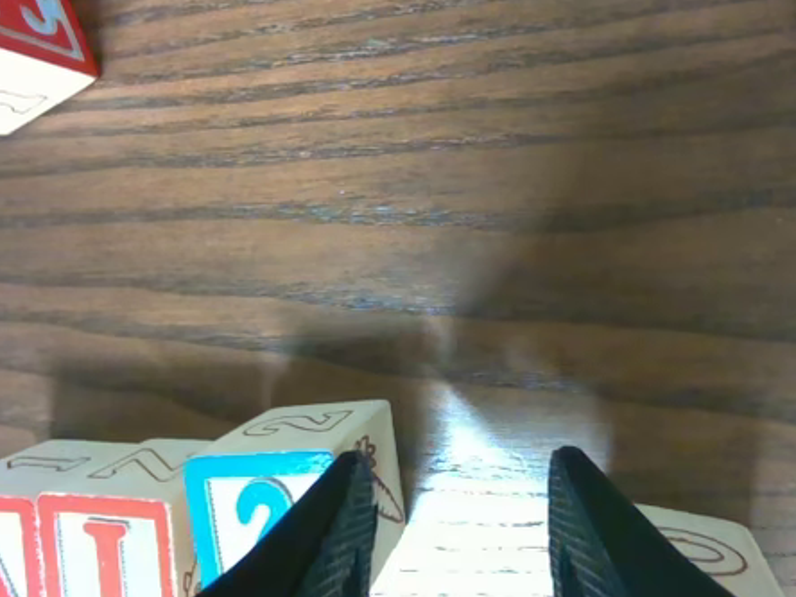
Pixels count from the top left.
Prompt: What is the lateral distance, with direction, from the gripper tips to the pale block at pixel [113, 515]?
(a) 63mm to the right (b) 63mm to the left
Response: b

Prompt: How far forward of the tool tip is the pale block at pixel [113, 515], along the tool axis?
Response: 7mm

